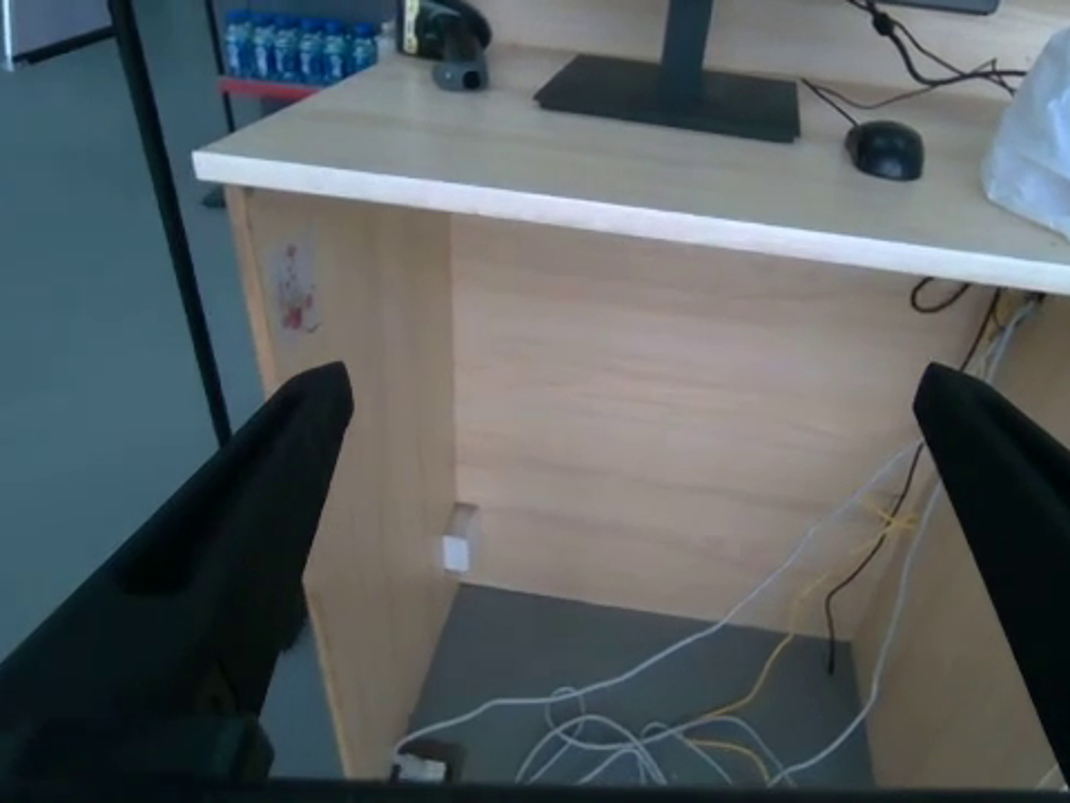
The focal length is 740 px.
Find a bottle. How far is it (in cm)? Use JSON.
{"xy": [335, 41], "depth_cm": 157.8}
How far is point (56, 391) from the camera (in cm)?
172.3
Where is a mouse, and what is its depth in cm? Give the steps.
Location: (881, 143)
Endpoints: (848, 150), (923, 150)
Size in the image = 923 - 848 = 75 px
Real size ≈ 5.5 cm
Depth = focal length × real size / size in the image = 740 × 5.5 / 75 = 54.3 cm
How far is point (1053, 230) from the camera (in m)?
0.488
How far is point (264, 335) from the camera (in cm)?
56.9
